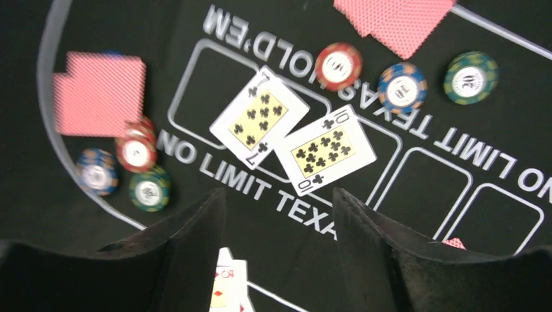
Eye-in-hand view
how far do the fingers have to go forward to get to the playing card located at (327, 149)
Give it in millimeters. approx. 122 millimeters
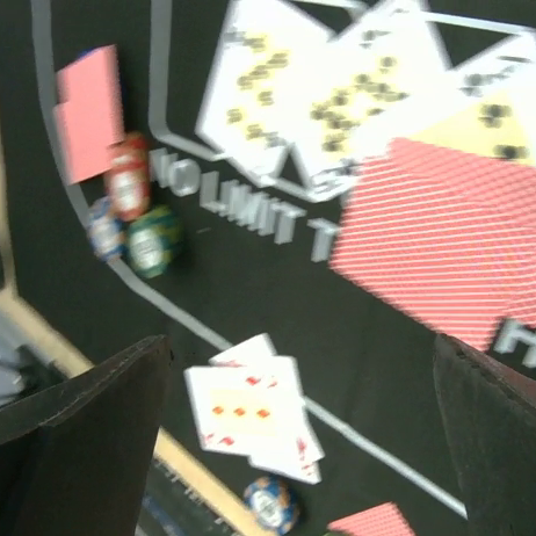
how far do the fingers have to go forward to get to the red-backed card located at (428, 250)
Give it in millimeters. approx. 88 millimeters
